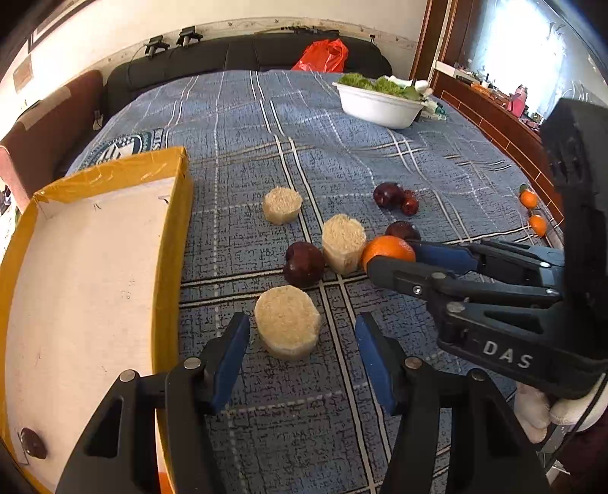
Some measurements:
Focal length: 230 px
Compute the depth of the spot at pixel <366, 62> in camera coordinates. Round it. 106 cm
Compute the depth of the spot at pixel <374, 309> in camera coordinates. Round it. 15 cm
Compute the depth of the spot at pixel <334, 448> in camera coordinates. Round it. 10 cm
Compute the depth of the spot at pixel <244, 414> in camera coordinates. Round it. 11 cm
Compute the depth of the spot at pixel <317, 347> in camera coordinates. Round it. 14 cm
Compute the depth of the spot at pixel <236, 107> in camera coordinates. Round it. 30 cm
